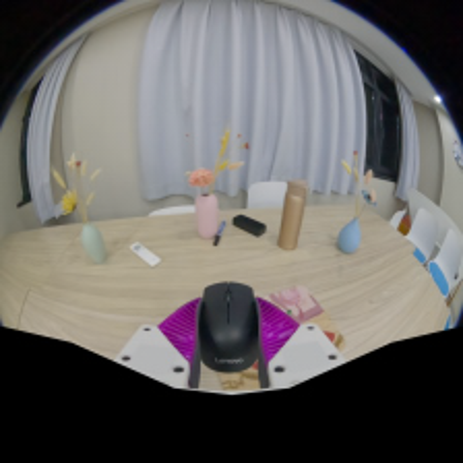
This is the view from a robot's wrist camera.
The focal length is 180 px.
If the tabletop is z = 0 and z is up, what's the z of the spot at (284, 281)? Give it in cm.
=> 0.0 centimetres
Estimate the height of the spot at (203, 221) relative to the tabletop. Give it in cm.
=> 7.0 centimetres
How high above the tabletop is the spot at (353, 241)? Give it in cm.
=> 6.1 centimetres
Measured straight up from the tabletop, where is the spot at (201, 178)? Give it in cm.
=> 21.5 centimetres
